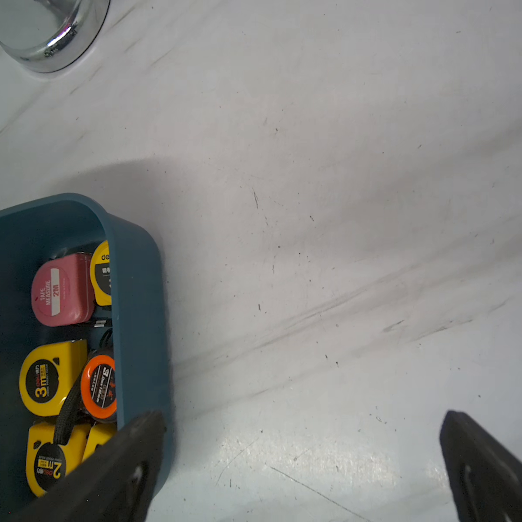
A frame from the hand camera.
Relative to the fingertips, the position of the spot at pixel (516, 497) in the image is lower.
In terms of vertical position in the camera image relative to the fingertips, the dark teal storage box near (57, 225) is further up.
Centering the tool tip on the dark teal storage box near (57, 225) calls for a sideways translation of 22.4 centimetres to the left.
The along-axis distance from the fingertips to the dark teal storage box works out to 18.7 centimetres.
